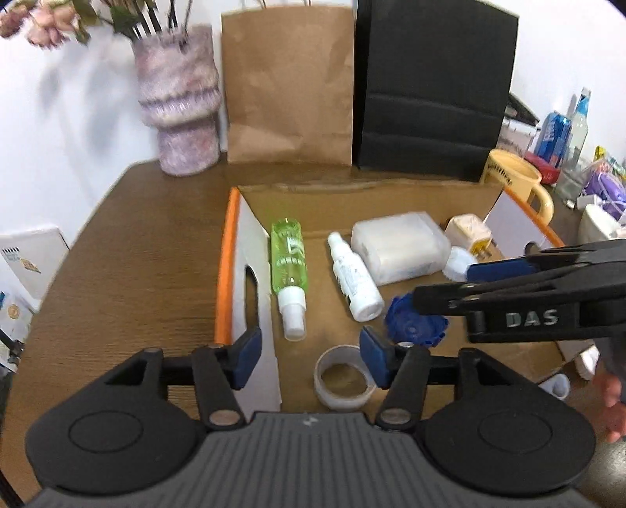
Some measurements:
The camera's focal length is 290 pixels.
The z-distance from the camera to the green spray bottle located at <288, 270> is 255 millimeters.
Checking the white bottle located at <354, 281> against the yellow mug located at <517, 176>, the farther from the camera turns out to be the yellow mug.
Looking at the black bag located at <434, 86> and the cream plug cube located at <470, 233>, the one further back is the black bag.
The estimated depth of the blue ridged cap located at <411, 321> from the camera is 224 millimeters.
